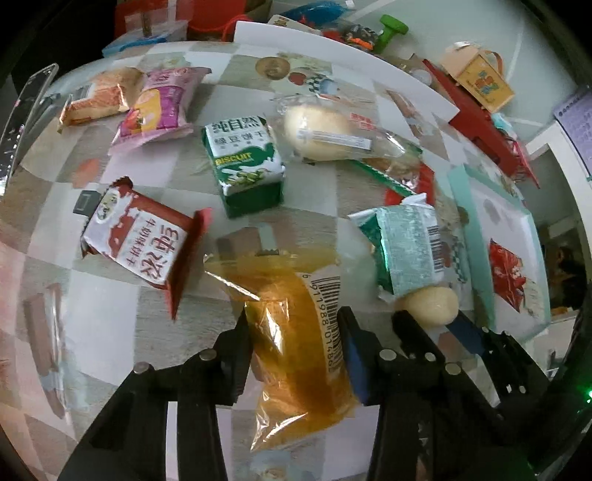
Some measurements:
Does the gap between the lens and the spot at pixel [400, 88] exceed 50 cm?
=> nope
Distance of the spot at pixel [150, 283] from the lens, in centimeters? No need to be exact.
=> about 10 cm
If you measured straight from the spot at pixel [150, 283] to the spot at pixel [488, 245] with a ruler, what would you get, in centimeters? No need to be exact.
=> about 35 cm
